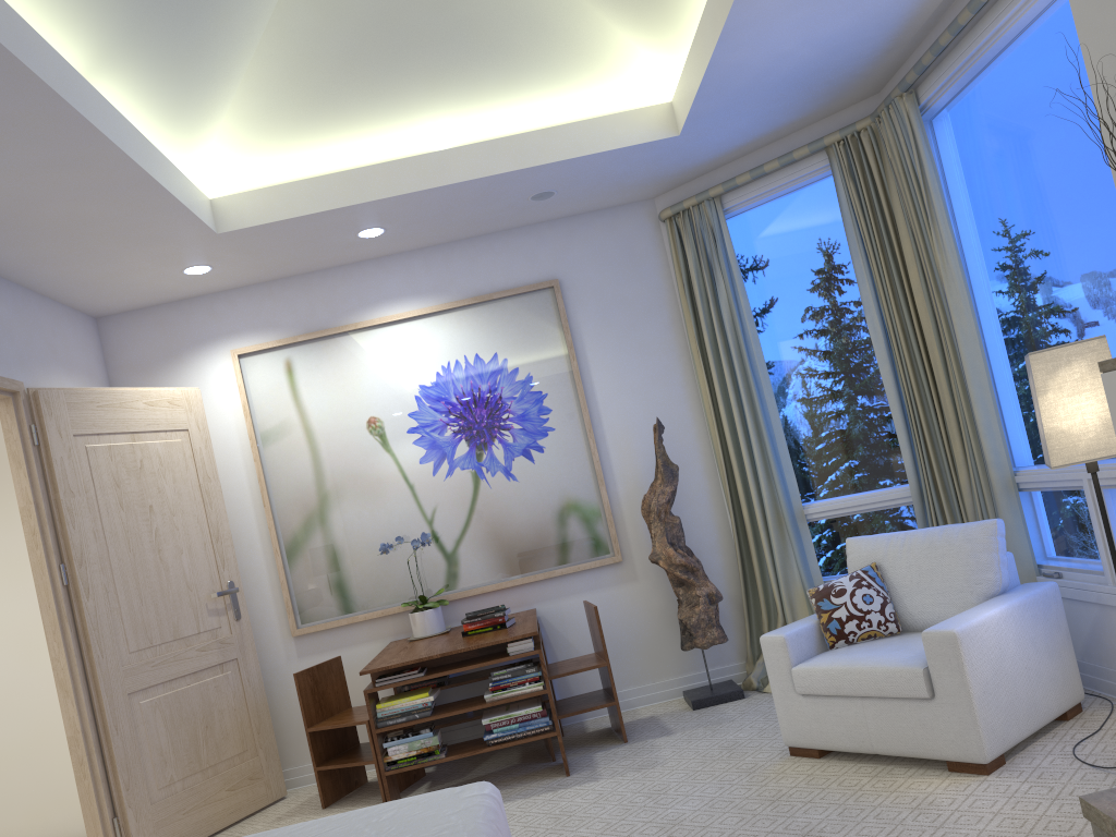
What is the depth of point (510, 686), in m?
4.020
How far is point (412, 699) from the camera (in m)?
3.998
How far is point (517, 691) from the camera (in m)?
4.014
